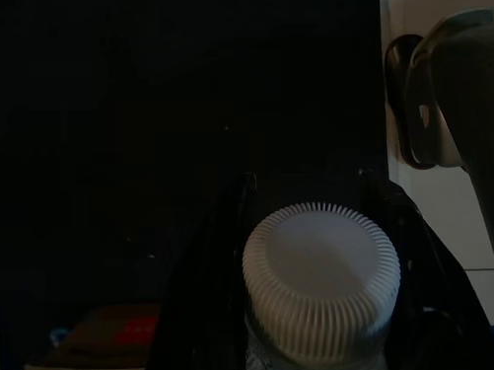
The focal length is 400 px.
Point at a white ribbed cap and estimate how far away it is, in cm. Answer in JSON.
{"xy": [321, 266], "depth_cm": 6.6}
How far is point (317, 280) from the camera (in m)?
0.065
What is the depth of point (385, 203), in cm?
8.5
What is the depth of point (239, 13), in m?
0.474
